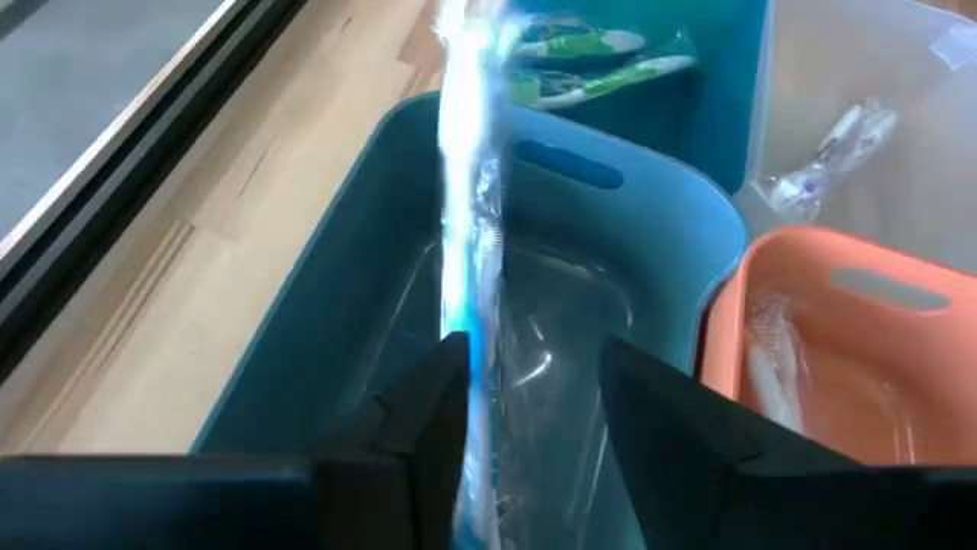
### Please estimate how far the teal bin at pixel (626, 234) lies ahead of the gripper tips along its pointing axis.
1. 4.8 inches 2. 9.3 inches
1. 4.8 inches

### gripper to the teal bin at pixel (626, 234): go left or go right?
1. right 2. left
1. right

